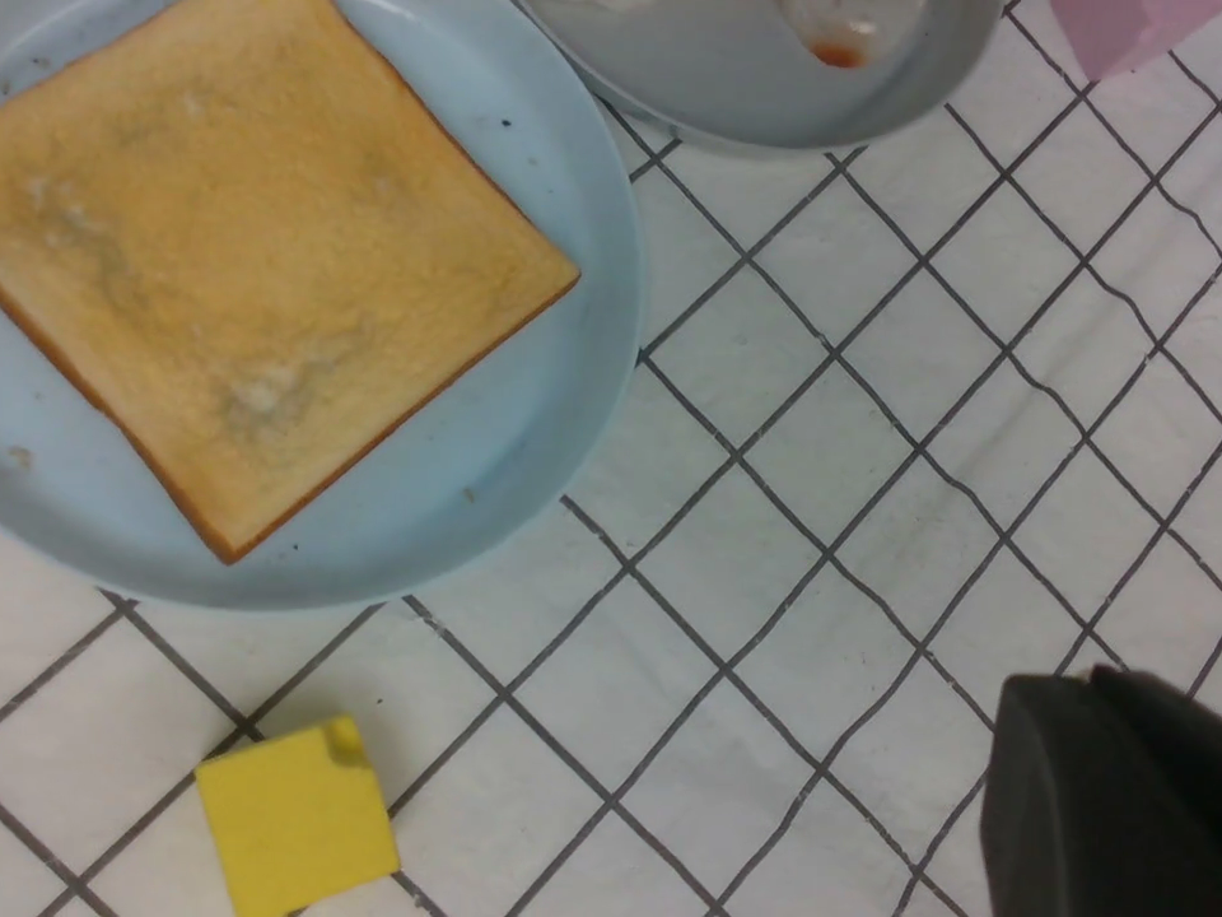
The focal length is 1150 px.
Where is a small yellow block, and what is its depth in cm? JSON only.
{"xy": [297, 817], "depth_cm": 24.3}
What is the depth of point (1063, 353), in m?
0.380
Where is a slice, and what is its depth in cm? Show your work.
Location: (218, 212)
Opposite edges: (76, 64), (404, 420)
Apparent span = sqrt((404 - 76)**2 + (420 - 64)**2) = 484 px
Real span ~ 11.5 cm
Distance = focal length * real span / apparent span = 1150 * 11.5 / 484 = 27.3 cm
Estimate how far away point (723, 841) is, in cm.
30.6
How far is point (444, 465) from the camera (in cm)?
30.4
